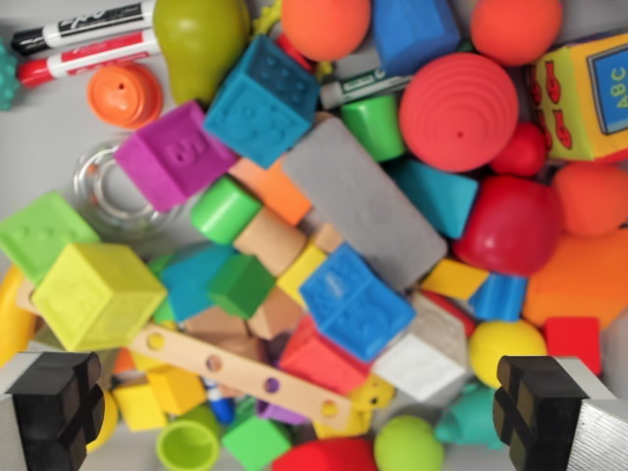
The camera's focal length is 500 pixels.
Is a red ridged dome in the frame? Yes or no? Yes.
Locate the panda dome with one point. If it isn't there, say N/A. N/A
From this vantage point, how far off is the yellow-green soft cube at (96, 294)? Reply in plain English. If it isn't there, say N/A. 33.3 centimetres.
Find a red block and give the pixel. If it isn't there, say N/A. (322, 358)
